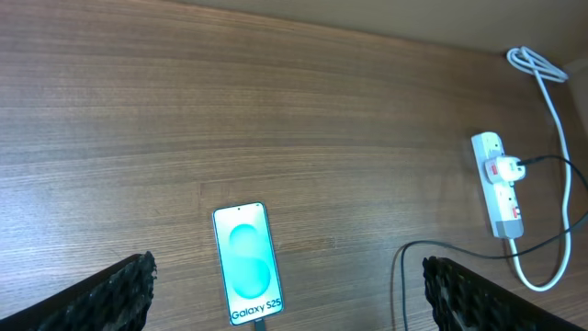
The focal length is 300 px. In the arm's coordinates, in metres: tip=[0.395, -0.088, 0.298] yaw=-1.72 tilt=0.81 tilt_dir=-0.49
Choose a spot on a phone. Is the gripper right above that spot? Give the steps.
Phone: pixel (240, 221)
Going straight down, the gripper lands at: (212, 259)
Gap right in the picture: about 0.031 m
Gap up in the picture: about 0.048 m
Picture right, in the arm's axes = (cos(yaw), sin(yaw)) = (cos(-1.72), sin(-1.72)) = (-0.149, -0.989)
Picture up, in the arm's axes = (-sin(yaw), cos(yaw)) = (0.989, -0.149)
Move = gap right * picture right + gap up * picture up = 0.031 * (-0.149, -0.989) + 0.048 * (0.989, -0.149) = (0.043, -0.038) m
New position = tip + move = (0.395, -0.088) + (0.043, -0.038) = (0.438, -0.126) m
Length of the move = sqrt(0.043^2 + (-0.038)^2) = 0.057 m
Lined up (within 0.02 m)? 0.057 >= 0.02, so no
